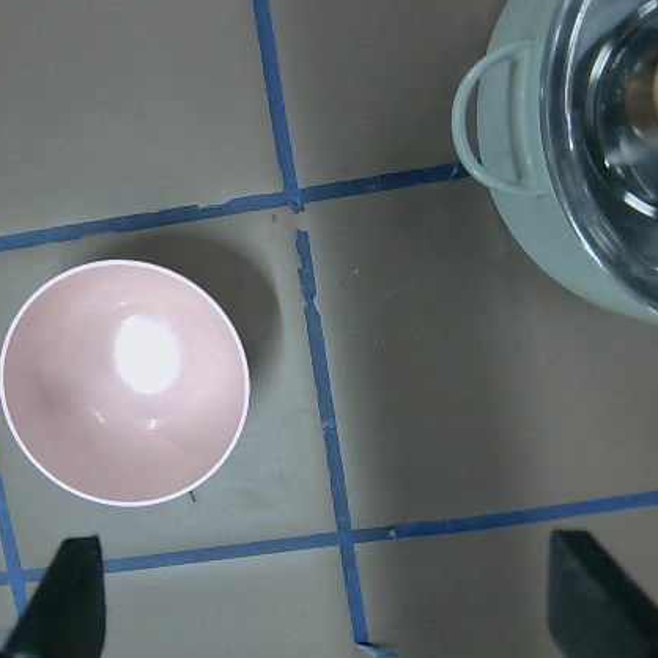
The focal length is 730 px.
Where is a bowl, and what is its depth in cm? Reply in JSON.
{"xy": [125, 372], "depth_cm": 49.3}
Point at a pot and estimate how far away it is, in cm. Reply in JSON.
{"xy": [639, 211], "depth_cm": 41.1}
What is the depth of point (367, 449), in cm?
49.6
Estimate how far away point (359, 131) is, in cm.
46.5
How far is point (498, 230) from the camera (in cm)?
46.9
